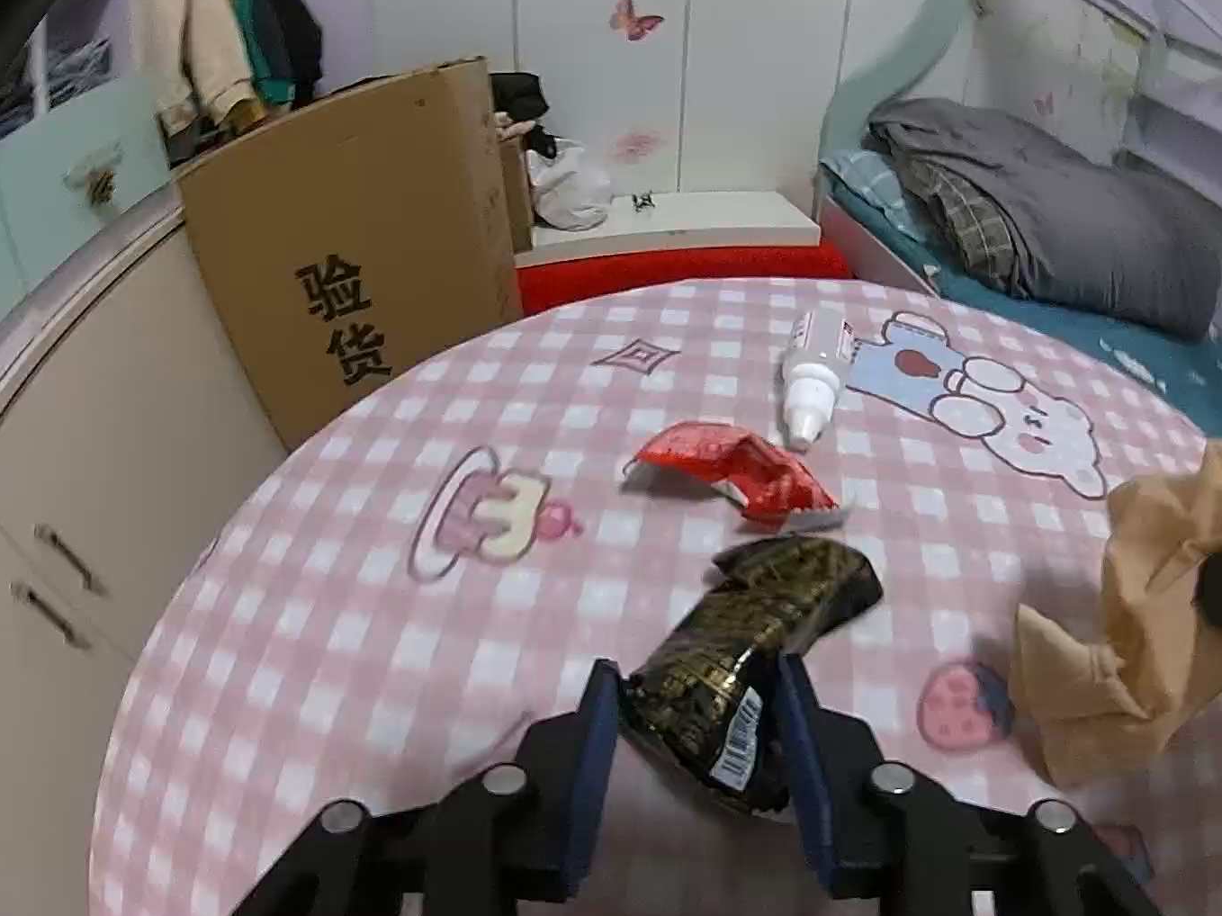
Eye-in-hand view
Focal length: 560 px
- the red wrapper seen at <734, 468> longest visible dimension: 6.2 cm
- more distant: the white tube seen at <816, 363> or the tall cardboard box seen at <357, 241>: the tall cardboard box
- measured distance the pink checked cloth seen at <327, 609> to the tall cardboard box seen at <357, 241>: 69.2 cm
